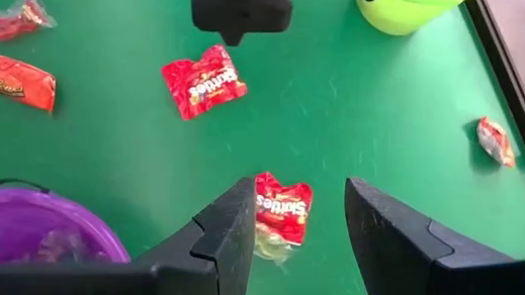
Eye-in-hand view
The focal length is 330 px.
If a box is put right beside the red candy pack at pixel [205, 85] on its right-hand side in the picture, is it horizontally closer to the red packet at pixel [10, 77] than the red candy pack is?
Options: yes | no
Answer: no
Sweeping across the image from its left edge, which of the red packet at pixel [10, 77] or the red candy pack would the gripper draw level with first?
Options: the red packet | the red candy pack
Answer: the red packet
